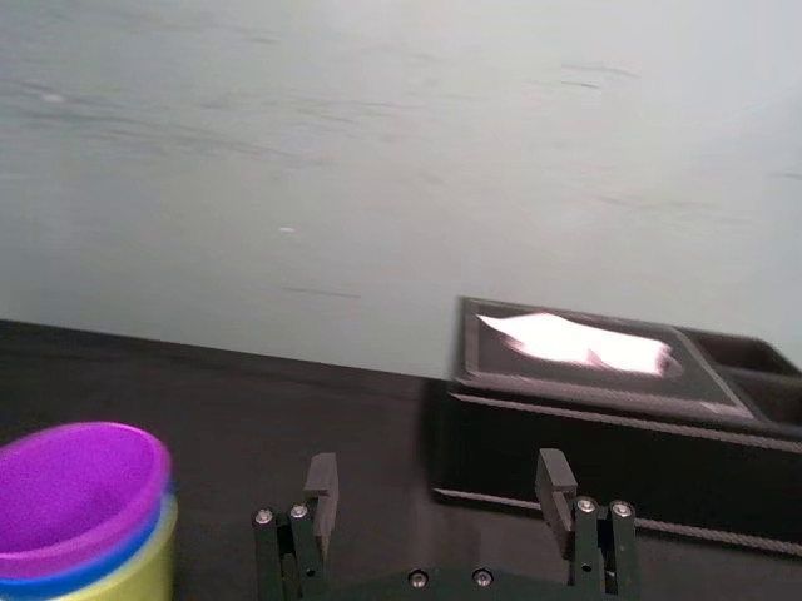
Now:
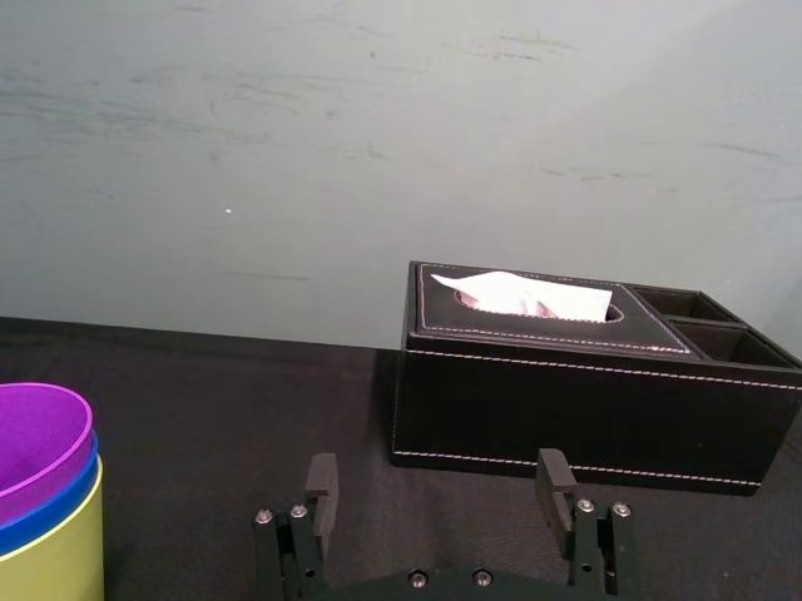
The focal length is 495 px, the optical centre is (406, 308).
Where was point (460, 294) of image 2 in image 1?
[505, 337]
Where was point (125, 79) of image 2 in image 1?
[197, 105]
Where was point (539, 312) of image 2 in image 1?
[589, 360]
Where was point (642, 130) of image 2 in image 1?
[706, 159]
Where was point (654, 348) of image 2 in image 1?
[707, 405]
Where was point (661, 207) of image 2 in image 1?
[723, 237]
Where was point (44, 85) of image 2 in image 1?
[125, 111]
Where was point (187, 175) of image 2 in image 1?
[248, 195]
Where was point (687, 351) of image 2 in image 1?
[742, 409]
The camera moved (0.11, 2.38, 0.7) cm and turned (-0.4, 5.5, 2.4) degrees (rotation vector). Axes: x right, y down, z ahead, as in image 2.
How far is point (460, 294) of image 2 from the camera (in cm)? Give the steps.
Match in image 1: (505, 337)
Lens distortion: small
With the camera's turn undone = (505, 337) rotated by (0.4, -5.5, -2.4) degrees = (457, 330)
Shift in y = 330 − 294 = 36 px
Pixels from centre = 330 − 308 = 22 px
Depth = (focal length × move down − pixels from centre × move ahead) ÷ shift = (495 × 2.38 − 22 × 0.7) ÷ 36 = (1178.1 − 15.4) ÷ 36 = 1162.7 ÷ 36 = 32.3 cm
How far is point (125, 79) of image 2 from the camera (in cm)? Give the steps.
Match in image 1: (197, 105)
Lens distortion: small
With the camera's turn undone = (197, 105) rotated by (0.4, -5.5, -2.4) degrees = (129, 101)
Shift in y = 101 − 79 = 22 px
Pixels from centre = 101 − 308 = -207 px
Depth = (focal length × move down − pixels from centre × move ahead) ÷ shift = (495 × 2.38 − (-207) × 0.7) ÷ 22 = (1178.1 − (-144.9)) ÷ 22 = 1323 ÷ 22 = 60.1 cm
